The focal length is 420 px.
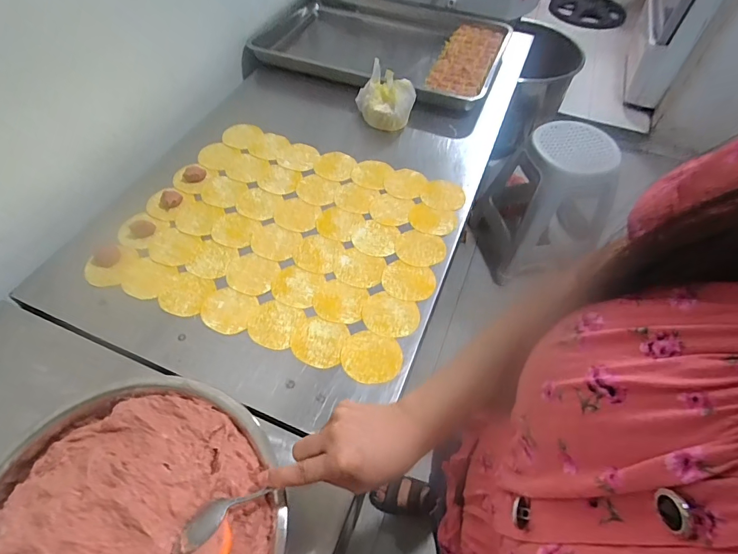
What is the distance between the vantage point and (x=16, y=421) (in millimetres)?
537

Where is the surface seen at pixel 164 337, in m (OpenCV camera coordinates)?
(-0.295, 0.088, 0.589)

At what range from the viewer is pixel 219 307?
625mm

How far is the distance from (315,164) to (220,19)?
39.15 inches

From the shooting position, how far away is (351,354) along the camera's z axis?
1.934 feet

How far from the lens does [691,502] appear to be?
0.17m

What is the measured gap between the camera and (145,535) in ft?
1.09

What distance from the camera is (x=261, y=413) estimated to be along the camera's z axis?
53.3 cm

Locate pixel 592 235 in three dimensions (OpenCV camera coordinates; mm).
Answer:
(817, -153, 1588)

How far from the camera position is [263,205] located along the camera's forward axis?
0.76 metres

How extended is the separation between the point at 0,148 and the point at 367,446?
761 millimetres

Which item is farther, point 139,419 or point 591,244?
point 591,244

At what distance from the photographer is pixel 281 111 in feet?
3.40

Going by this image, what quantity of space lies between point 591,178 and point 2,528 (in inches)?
60.31

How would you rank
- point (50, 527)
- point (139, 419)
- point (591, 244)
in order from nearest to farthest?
point (50, 527)
point (139, 419)
point (591, 244)

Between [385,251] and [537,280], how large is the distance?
1176mm

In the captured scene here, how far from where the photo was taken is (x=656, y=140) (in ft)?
6.50

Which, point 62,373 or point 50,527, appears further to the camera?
point 62,373

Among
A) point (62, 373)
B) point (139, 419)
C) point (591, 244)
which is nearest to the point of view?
point (139, 419)

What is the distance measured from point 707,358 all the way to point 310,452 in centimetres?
27.7

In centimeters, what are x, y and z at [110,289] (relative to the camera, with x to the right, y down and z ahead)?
(-40.2, 2.0, 63.2)

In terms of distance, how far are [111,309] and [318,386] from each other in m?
0.34

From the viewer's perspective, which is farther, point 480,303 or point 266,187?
point 480,303
